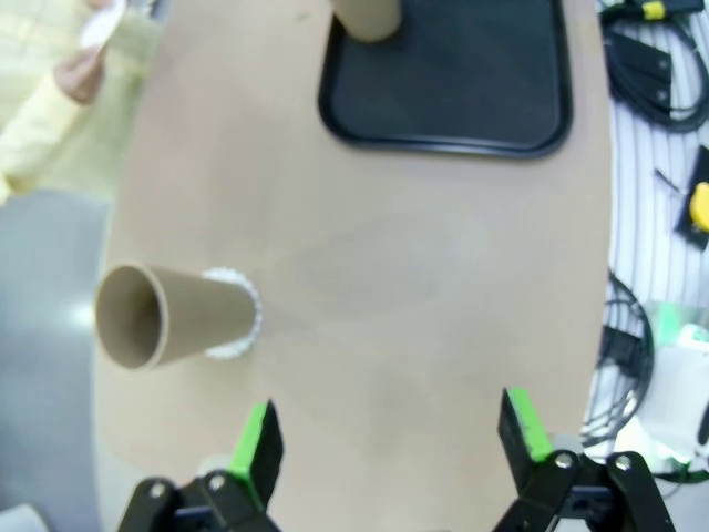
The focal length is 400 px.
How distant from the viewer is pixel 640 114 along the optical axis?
1.474 feet

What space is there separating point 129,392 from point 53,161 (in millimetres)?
400

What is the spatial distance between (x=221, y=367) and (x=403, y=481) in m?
0.23

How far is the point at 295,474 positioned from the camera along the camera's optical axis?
0.40m

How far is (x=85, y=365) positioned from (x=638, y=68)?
2.10 metres

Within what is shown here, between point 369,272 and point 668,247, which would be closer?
point 369,272

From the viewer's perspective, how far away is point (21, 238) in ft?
5.58

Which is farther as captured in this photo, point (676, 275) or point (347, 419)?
point (676, 275)

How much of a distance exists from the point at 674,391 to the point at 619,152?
324 millimetres

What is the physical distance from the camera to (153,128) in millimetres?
475

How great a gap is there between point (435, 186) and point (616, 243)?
0.29m

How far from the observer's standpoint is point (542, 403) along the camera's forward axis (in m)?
0.34

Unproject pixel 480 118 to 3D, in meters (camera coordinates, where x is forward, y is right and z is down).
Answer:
(0.369, 0.126, -0.153)

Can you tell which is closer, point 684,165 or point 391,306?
point 391,306

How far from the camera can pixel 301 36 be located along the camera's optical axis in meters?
0.42

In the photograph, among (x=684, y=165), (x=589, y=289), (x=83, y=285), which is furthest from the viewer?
(x=83, y=285)

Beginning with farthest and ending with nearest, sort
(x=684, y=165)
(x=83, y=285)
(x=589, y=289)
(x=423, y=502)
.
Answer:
(x=83, y=285) > (x=684, y=165) > (x=423, y=502) > (x=589, y=289)

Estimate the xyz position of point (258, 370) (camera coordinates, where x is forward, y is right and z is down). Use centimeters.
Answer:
(41.7, -10.2, 10.6)

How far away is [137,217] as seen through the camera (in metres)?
0.47

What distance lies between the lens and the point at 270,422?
0.399 ft

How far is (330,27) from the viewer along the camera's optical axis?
0.40 metres

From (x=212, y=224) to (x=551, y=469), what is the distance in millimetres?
427

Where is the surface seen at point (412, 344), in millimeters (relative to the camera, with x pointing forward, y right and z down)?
(379, 56, 69)
